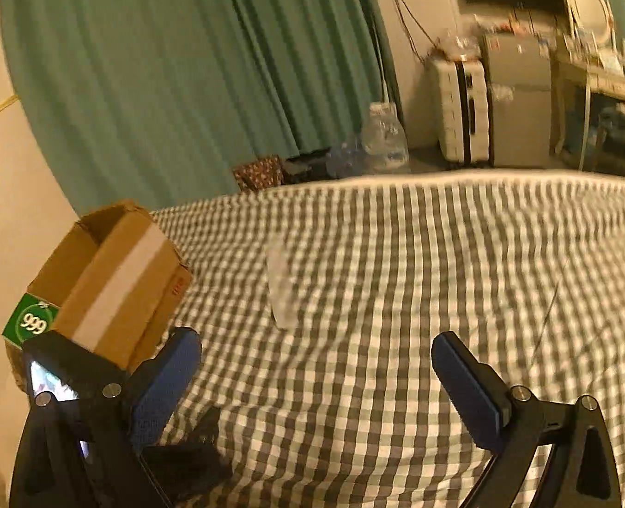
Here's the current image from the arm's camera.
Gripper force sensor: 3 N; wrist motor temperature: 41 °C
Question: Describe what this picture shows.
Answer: A two-fingered gripper is held over a black-and-white checked cloth in a room, with a cardboard box on the left and a green curtain, a large clear bottle, a suitcase and other furniture in the background.

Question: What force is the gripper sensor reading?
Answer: The gripper force sensor reads 3 N.

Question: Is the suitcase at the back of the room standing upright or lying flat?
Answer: Standing upright

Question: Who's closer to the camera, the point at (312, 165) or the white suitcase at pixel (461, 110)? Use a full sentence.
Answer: Between the point at (312, 165) and the white suitcase at pixel (461, 110), the one that comes first in depth is the white suitcase at pixel (461, 110).

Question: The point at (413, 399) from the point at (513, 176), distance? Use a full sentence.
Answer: The distance separating the point at (413, 399) and the point at (513, 176) is roughly 28.1 cm.

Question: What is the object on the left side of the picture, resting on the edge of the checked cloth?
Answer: It is a brown cardboard box with a green label on it.

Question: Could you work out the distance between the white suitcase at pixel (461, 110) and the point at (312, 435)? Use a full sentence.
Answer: The Euclidean distance from the white suitcase at pixel (461, 110) to the point at (312, 435) measures 152.0 cm.

